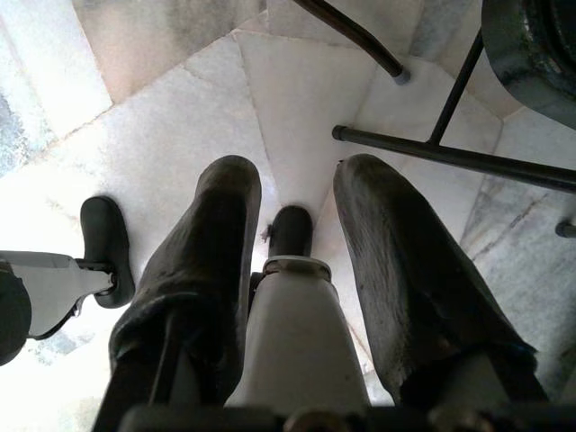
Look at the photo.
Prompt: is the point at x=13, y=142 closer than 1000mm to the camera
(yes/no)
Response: yes

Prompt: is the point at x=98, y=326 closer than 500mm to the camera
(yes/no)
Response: no

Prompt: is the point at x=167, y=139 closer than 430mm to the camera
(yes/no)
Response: no

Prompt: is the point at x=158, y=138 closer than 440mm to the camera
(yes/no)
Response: no

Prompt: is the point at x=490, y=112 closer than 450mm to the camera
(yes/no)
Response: no

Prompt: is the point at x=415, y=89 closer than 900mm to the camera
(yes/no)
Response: yes

